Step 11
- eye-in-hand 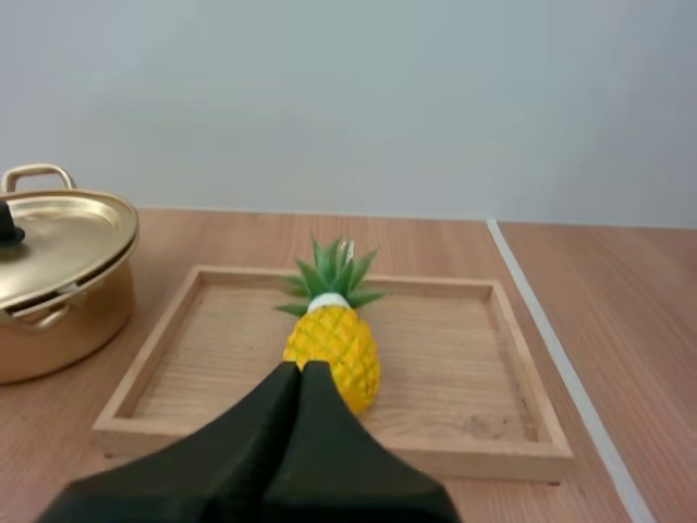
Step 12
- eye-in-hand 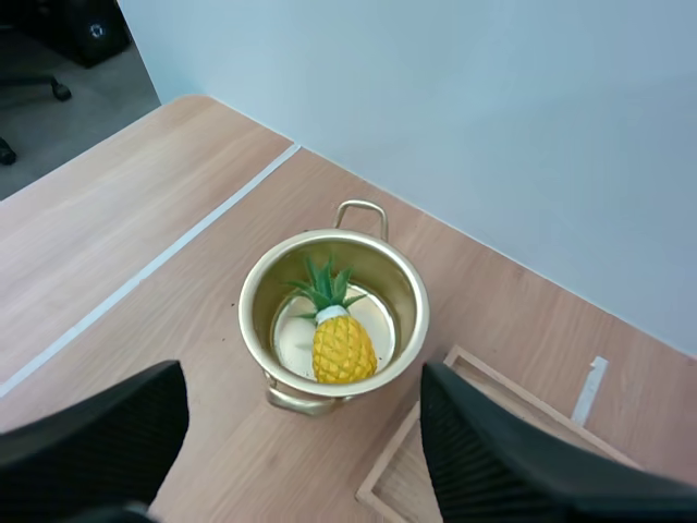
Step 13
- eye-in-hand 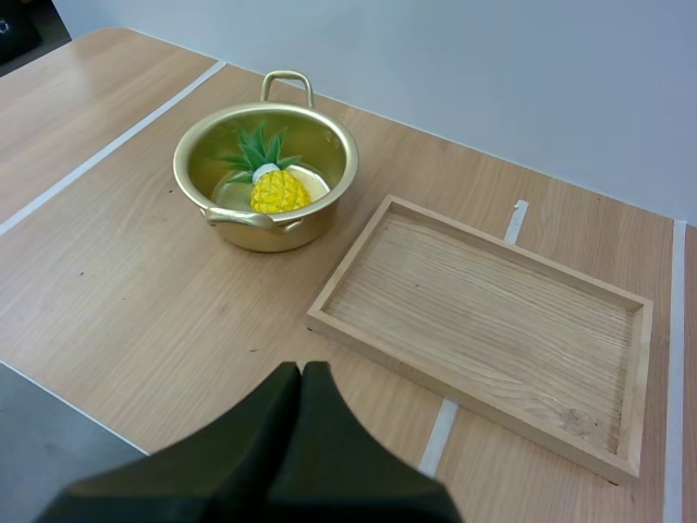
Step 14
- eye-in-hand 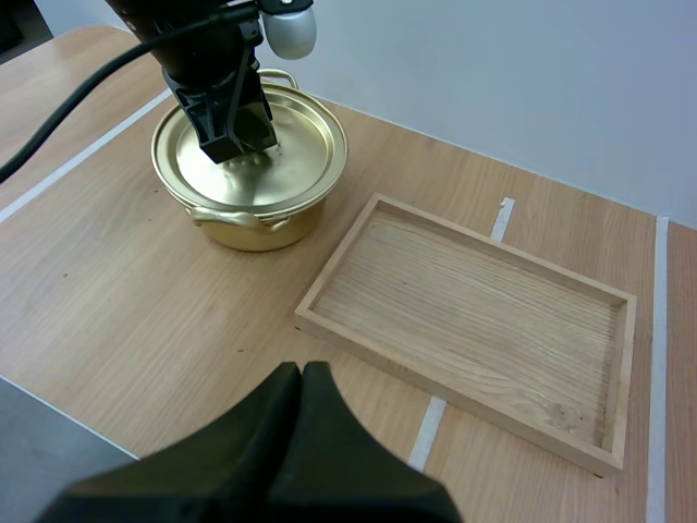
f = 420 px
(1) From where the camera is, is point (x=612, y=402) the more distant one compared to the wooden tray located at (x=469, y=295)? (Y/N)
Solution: N
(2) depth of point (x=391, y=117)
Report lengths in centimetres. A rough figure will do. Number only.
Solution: 53
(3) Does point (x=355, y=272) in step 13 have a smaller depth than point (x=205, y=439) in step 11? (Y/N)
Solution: N
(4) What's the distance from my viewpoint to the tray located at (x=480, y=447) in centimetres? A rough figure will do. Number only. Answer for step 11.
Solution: 23
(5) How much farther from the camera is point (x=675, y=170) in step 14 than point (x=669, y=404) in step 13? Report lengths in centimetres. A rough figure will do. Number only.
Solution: 9
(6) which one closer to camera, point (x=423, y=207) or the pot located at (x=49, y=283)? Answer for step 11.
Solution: pot located at (x=49, y=283)
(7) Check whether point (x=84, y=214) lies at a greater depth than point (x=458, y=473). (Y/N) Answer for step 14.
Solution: Y
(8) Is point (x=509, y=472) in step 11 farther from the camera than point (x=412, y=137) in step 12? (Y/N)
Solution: N
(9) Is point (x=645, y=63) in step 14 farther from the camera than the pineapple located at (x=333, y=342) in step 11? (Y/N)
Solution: Y
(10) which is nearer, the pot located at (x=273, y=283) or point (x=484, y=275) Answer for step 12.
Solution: pot located at (x=273, y=283)
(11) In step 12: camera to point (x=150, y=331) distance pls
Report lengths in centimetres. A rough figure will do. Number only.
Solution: 42
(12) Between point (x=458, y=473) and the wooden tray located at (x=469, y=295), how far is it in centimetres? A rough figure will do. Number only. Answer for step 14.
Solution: 15
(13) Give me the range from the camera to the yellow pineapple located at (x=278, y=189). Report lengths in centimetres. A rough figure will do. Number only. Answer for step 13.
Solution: 37
